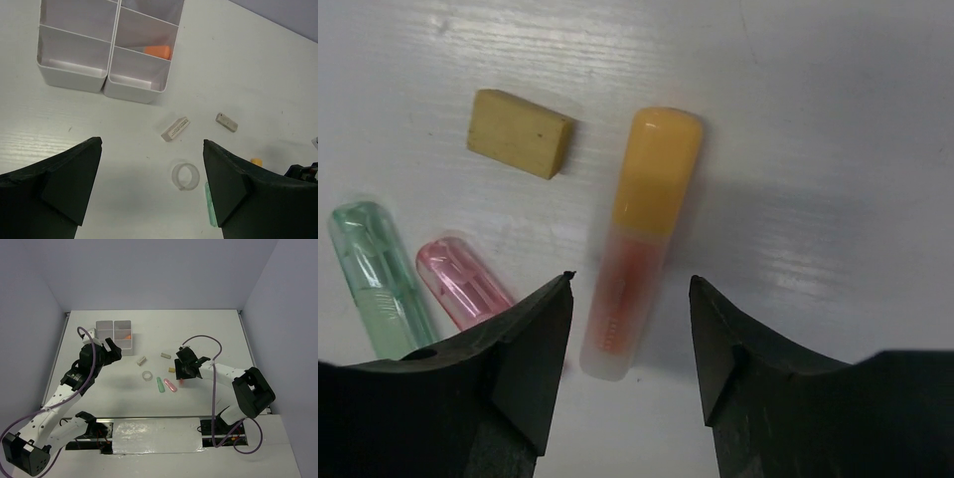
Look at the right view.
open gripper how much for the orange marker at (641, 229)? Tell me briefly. The orange marker at (641, 229) is approximately 22 millimetres in width.
